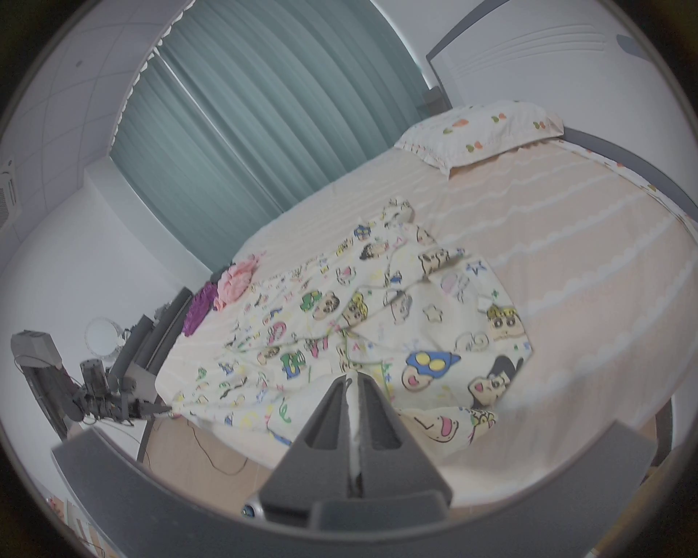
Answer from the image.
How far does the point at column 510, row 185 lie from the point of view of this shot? The point at column 510, row 185 sits about 10.3 inches away.
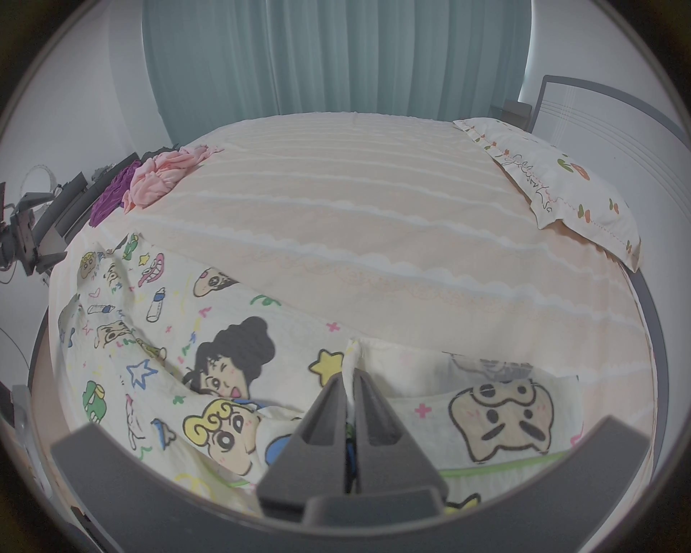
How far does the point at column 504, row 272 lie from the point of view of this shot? The point at column 504, row 272 sits about 5.8 inches away.
